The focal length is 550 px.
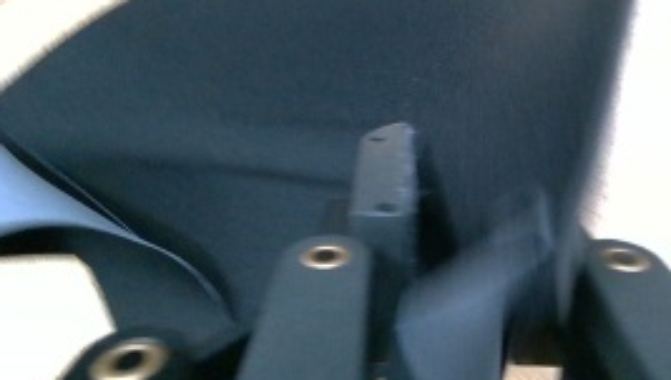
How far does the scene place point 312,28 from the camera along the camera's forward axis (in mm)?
211

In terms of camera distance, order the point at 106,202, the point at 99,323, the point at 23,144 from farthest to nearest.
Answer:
1. the point at 23,144
2. the point at 106,202
3. the point at 99,323

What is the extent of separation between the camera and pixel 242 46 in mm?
219

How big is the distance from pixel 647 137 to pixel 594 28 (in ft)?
0.14

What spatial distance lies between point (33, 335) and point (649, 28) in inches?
8.61

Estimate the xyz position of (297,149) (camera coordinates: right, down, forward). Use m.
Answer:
(-0.012, -0.014, 0.185)

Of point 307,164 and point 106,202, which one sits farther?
point 106,202

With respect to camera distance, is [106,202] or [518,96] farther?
[106,202]

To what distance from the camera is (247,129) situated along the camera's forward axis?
0.20 m

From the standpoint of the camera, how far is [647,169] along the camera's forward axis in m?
0.14

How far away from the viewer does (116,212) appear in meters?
0.20

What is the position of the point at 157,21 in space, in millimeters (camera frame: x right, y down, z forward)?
(-76, -73, 241)

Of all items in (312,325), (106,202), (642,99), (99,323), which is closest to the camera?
(312,325)

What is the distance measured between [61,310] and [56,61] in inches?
4.56

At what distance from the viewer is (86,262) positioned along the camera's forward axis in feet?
0.63

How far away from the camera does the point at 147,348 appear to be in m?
0.06

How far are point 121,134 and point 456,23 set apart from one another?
132 millimetres

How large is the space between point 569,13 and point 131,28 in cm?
18.0

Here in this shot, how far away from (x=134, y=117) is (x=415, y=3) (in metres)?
0.12

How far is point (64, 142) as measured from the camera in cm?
22.3

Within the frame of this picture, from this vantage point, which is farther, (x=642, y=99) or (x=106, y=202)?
(x=106, y=202)

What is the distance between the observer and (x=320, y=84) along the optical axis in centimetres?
19.7

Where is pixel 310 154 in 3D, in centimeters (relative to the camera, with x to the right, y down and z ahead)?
(-0.8, -1.2, 18.3)
